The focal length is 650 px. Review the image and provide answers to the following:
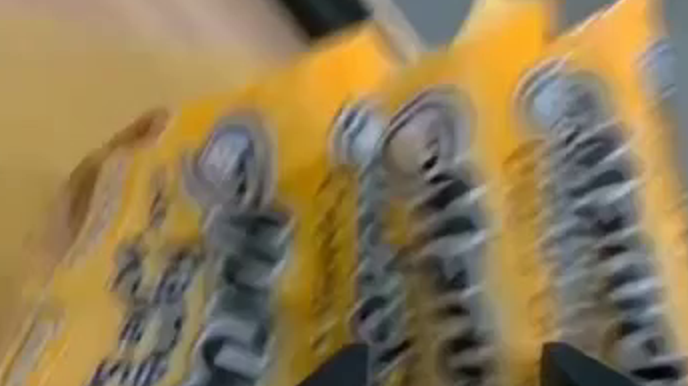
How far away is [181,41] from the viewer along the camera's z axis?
232 millimetres

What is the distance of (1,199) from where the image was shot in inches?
7.73

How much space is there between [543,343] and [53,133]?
6.47 inches

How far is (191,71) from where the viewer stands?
9.06 inches

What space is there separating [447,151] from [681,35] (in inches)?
71.85

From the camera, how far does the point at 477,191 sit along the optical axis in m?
0.119

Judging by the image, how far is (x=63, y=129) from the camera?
0.209m

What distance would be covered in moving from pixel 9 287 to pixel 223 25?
112 millimetres

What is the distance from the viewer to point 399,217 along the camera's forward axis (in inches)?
4.80

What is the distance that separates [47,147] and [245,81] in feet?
0.220

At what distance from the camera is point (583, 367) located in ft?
0.298

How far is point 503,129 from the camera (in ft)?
0.405

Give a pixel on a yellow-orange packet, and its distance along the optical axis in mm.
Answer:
[457,343], 111 mm

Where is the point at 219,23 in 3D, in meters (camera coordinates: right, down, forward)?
(-0.043, -0.059, 0.240)

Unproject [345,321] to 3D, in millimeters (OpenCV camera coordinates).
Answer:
(0, 24, 121)
